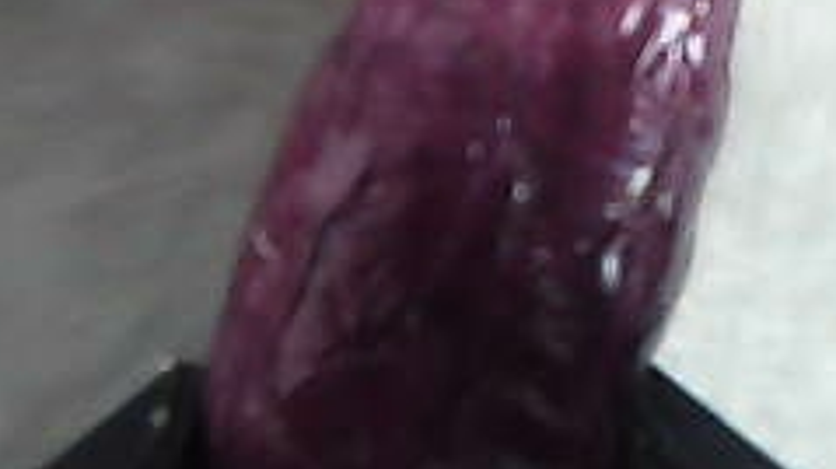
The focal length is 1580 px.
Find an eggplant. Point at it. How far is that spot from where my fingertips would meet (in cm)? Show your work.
Where the fingertips would meet: pixel (403, 413), depth ≈ 13.3 cm
Eggplant: pixel (466, 239), depth ≈ 10.7 cm
Forward = object depth - fingertip depth = 10.7 - 13.3 = -2.6 cm
Right of the fingertips ≈ 0.4 cm
Down from the fingertips ≈ -1.7 cm
Straight-line distance = √(forward² + right² + down²) = √((-2.6)² + 0.4² + (-1.7)²) = 3.1 cm
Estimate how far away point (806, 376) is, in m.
0.17
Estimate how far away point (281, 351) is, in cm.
11.0
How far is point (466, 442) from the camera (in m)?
0.11
